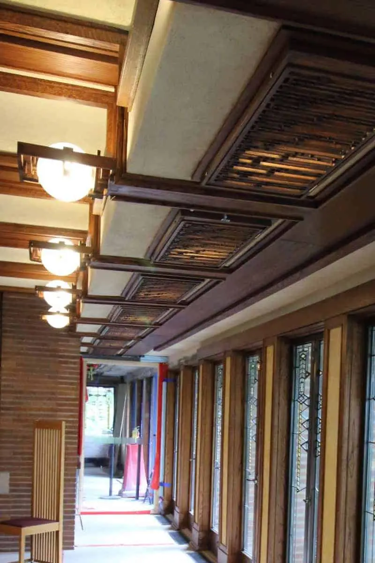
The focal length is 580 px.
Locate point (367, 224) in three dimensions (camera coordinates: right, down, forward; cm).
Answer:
(76, -24, 244)

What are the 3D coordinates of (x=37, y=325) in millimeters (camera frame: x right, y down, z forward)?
(-1767, 521, 6832)

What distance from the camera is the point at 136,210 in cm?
238

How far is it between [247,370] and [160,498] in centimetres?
445

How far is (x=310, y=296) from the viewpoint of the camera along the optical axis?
4.15 meters

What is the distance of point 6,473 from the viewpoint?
21.1ft

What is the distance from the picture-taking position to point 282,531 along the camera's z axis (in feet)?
15.0

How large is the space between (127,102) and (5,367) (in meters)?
5.45

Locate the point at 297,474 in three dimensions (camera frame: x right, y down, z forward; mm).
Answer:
(862, 1506, 4535)

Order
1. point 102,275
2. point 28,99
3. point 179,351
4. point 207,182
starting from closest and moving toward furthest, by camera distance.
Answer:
point 207,182 → point 28,99 → point 102,275 → point 179,351

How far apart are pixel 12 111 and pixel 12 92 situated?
1.11 ft

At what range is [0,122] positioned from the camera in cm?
271

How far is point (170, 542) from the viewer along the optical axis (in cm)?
721

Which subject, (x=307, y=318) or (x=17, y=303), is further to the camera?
(x=17, y=303)

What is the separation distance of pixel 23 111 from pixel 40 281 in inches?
147

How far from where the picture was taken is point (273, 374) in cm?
481

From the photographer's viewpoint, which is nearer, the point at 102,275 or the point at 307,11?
the point at 307,11

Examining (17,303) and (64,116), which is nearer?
(64,116)

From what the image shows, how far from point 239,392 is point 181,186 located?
4226 mm

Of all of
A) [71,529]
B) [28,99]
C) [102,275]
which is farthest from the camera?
[71,529]

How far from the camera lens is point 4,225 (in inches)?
168

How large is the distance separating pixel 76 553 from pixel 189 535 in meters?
1.58

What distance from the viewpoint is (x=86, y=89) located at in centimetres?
228
